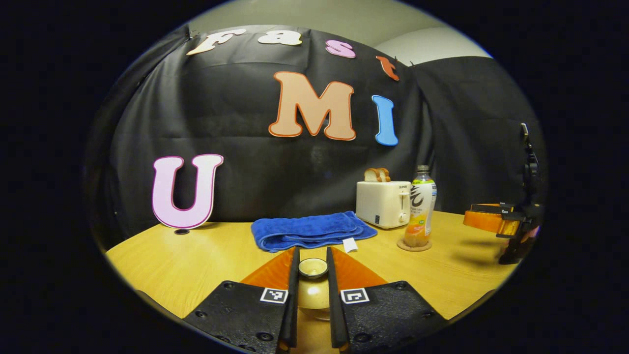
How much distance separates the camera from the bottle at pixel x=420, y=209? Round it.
around 0.28 m
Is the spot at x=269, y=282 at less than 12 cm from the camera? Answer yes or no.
yes
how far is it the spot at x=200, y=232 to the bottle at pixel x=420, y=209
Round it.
around 0.61 m
